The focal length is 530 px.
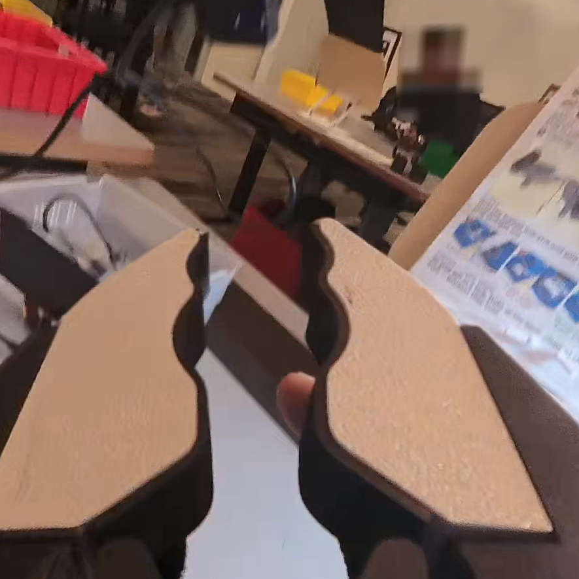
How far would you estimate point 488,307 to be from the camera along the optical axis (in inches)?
19.05

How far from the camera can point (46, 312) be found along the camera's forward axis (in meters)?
0.512

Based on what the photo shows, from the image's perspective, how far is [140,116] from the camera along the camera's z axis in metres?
3.983

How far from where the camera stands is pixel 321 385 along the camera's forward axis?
0.272ft

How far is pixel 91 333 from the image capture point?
0.298 feet

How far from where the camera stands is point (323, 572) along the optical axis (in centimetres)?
41.2
